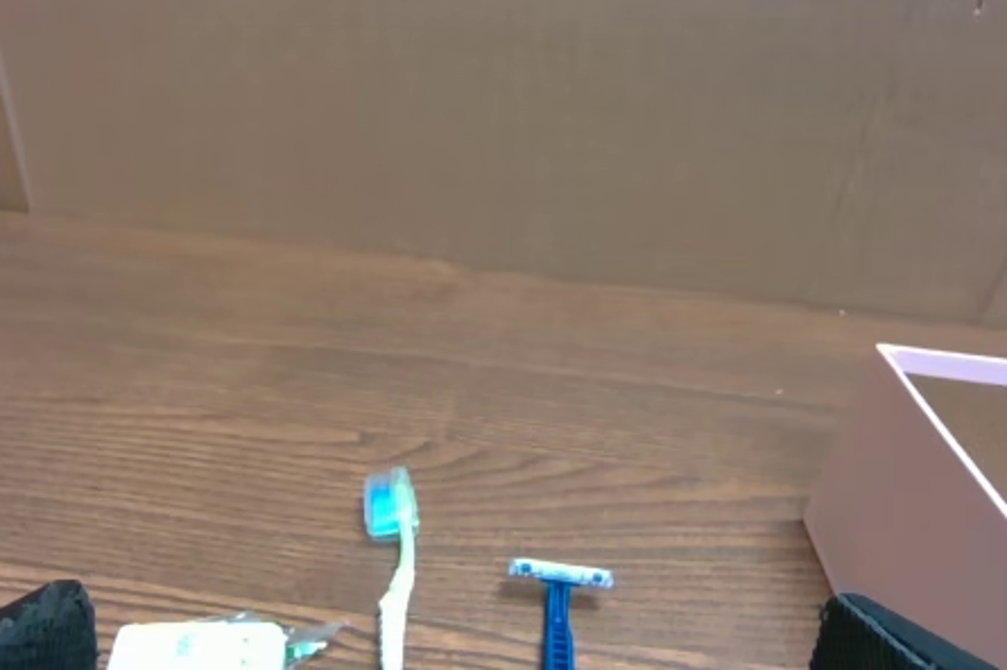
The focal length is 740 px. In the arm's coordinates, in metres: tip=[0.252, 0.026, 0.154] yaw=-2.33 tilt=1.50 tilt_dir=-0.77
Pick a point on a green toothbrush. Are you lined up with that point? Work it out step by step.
Green toothbrush: at (392, 508)
Where the gripper would land if lowered straight down: below the picture
Gap right in the picture ≈ -0.015 m
Gap up in the picture ≈ 0.196 m
Picture right, in the arm's axes = (cos(yaw), sin(yaw)) = (cos(-2.33), sin(-2.33)) = (-0.688, -0.725)
Picture up, in the arm's axes = (-sin(yaw), cos(yaw)) = (0.725, -0.688)
Move = gap right × picture right + gap up × picture up = -0.015 × (-0.688, -0.725) + 0.196 × (0.725, -0.688) = (0.152, -0.124) m
Goal = tip + move = (0.252, 0.026) + (0.152, -0.124) = (0.404, -0.098) m
Distance to move = √(0.152² + (-0.124)²) = 0.196 m
Lined up (within 0.02 m)? 0.196 ≥ 0.02, so no
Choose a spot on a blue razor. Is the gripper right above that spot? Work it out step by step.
Blue razor: at (566, 576)
Where the gripper would land if lowered straight down: below the picture
Gap right in the picture ≈ 0.061 m
Gap up in the picture ≈ 0.158 m
Picture right, in the arm's axes = (cos(yaw), sin(yaw)) = (cos(-2.33), sin(-2.33)) = (-0.688, -0.725)
Picture up, in the arm's axes = (-sin(yaw), cos(yaw)) = (0.725, -0.688)
Move = gap right × picture right + gap up × picture up = 0.061 × (-0.688, -0.725) + 0.158 × (0.725, -0.688) = (0.073, -0.153) m
Goal = tip + move = (0.252, 0.026) + (0.073, -0.153) = (0.325, -0.127) m
Distance to move = √(0.073² + (-0.153)²) = 0.170 m
Lined up (within 0.02 m)? 0.170 ≥ 0.02, so no
